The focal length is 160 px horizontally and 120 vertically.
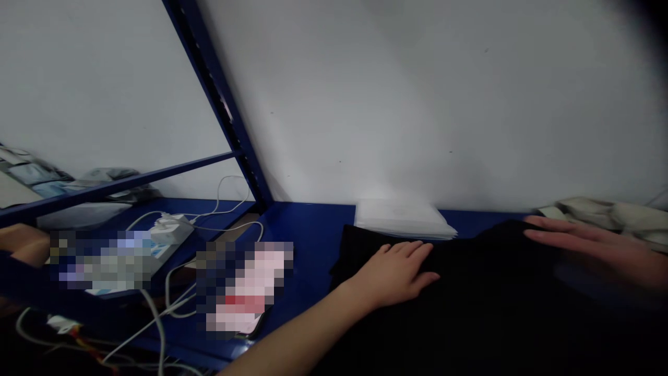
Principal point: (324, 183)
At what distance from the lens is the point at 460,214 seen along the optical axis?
38.8cm

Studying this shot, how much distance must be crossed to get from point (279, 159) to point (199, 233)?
13.48 inches

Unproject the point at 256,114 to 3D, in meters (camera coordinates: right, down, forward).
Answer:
(-0.164, -0.219, 0.385)

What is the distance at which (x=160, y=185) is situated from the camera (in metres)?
0.621

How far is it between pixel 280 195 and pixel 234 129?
27.8 centimetres

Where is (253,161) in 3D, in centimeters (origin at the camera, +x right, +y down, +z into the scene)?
(-20.4, -8.6, 45.3)

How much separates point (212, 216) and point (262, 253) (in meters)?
0.281

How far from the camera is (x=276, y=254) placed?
33.4 centimetres

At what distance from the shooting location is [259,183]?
1.608ft

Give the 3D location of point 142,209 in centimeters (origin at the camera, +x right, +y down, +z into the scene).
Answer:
(-78.4, 14.2, 68.7)

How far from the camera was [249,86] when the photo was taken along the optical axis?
0.350m

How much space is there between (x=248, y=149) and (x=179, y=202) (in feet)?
1.729

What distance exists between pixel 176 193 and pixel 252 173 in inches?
16.28

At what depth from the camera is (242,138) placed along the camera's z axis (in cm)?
41.4

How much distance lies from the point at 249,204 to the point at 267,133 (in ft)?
0.987

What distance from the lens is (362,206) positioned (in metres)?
0.436

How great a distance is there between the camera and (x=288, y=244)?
33.9 cm

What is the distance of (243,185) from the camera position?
0.553 metres
